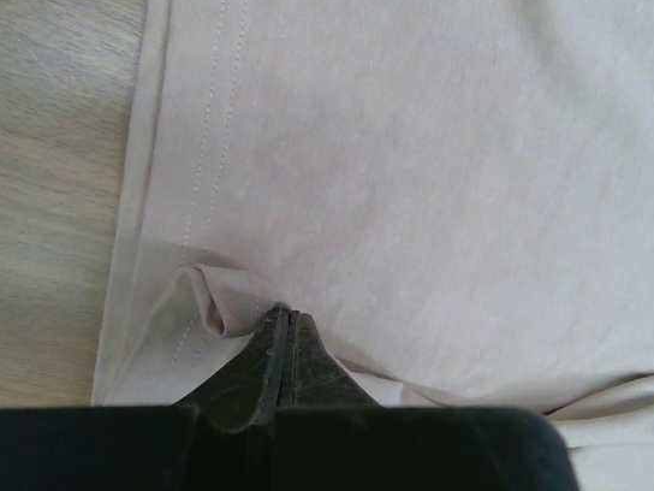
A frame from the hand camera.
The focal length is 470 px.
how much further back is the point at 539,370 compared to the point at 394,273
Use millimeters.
34
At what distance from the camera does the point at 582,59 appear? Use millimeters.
184
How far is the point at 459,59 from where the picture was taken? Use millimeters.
170
